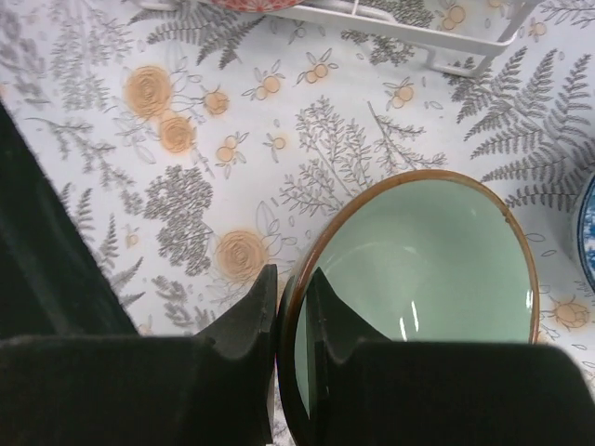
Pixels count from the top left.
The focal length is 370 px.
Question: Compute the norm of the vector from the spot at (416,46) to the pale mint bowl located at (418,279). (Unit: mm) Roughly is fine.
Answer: 165 mm.

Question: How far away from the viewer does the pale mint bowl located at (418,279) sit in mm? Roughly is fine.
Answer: 171 mm.

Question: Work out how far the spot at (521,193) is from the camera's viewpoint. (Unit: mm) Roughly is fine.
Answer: 238 mm.

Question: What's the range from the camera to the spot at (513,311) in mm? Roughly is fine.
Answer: 159 mm.

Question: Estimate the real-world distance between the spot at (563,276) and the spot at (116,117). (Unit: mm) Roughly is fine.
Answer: 342 mm.

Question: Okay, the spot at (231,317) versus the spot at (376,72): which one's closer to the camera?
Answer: The spot at (231,317).

